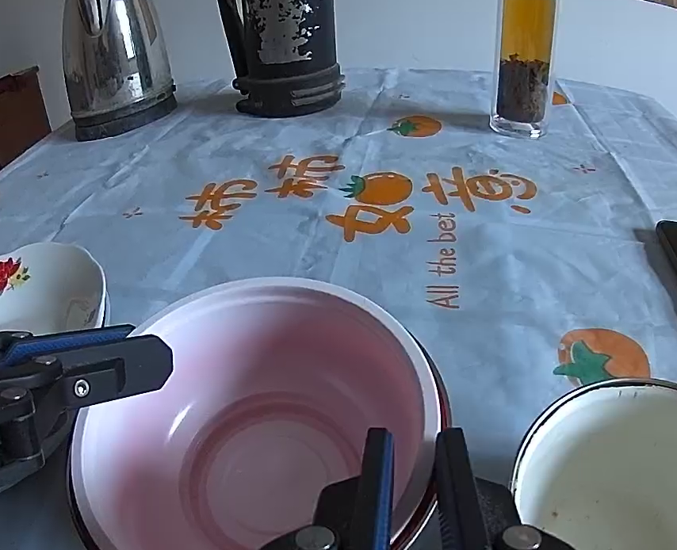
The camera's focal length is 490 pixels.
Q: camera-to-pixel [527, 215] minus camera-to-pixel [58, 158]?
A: -8.9 inches.
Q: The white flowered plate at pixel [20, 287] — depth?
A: 10.7 inches.
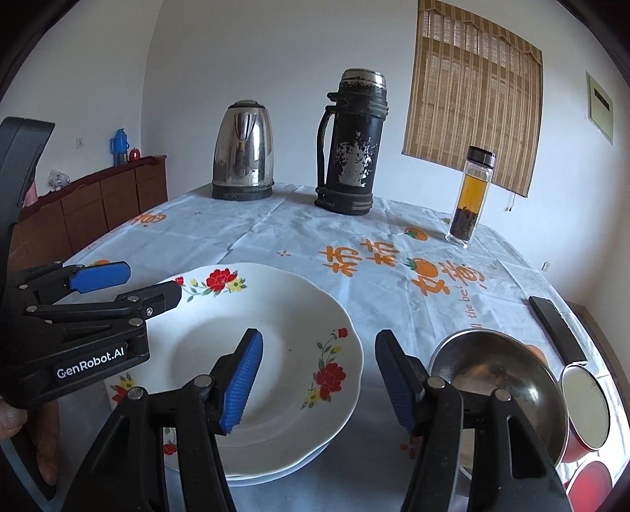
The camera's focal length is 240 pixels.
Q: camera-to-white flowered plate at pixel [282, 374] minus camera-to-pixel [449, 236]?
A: -12.6 inches.
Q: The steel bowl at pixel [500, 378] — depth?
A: 5.0 inches.
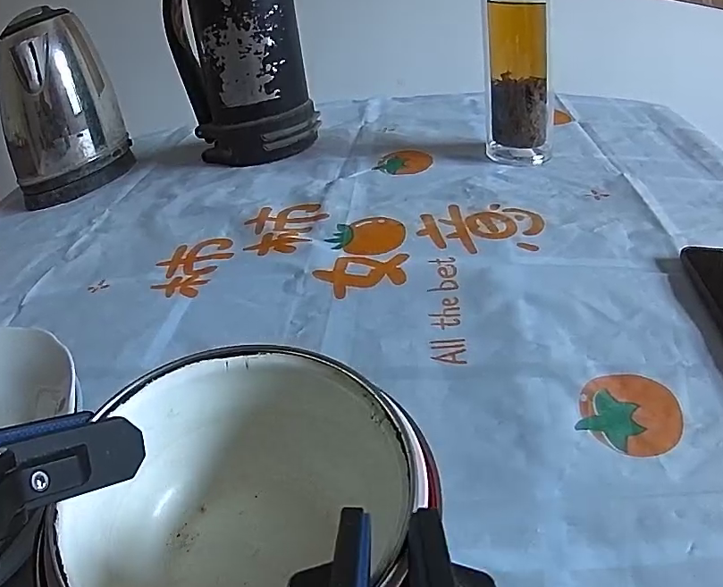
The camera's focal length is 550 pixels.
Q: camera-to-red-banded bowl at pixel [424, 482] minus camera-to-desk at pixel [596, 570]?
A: -1.3 inches.
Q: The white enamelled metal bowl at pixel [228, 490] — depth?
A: 7.1 inches.
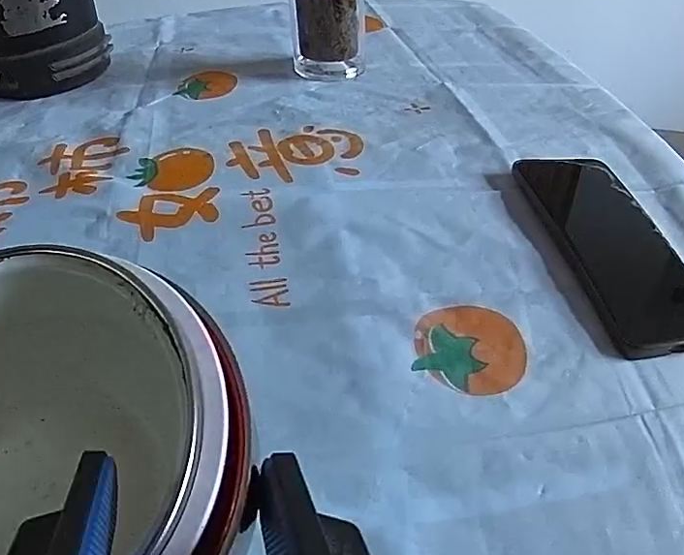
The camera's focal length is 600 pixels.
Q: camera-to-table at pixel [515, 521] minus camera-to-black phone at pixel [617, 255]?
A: -4.3 inches.
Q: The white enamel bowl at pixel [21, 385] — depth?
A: 6.1 inches.
